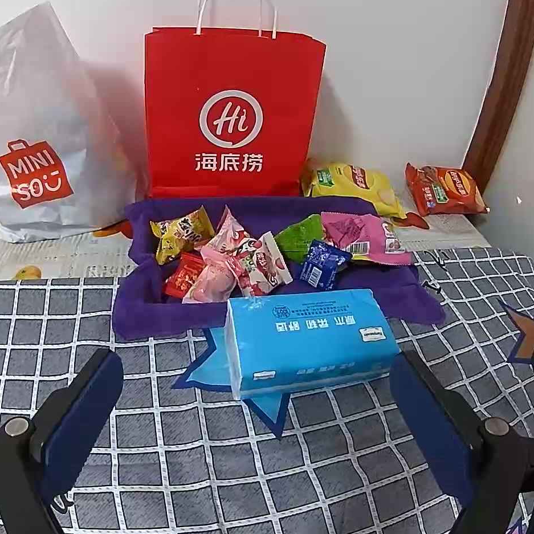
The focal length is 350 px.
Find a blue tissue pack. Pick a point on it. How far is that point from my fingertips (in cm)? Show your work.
Where the fingertips would meet: at (255, 348), depth ≈ 13.1 cm
Blue tissue pack: at (311, 339), depth ≈ 30.5 cm
Ahead = object depth − fingertip depth = 30.5 − 13.1 = 17.4 cm
Right of the fingertips ≈ 5.0 cm
Down from the fingertips ≈ 3.9 cm
Total distance = √(ahead² + right² + down²) = √(17.4² + 5.0² + 3.9²) = 18.5 cm
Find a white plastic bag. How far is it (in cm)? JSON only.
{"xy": [32, 139], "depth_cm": 34.3}
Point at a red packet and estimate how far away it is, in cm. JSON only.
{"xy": [191, 265], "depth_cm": 40.4}
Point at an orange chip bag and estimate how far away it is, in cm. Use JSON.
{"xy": [437, 188], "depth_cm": 62.4}
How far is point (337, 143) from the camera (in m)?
0.619
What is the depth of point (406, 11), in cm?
46.0
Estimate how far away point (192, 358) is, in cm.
34.0
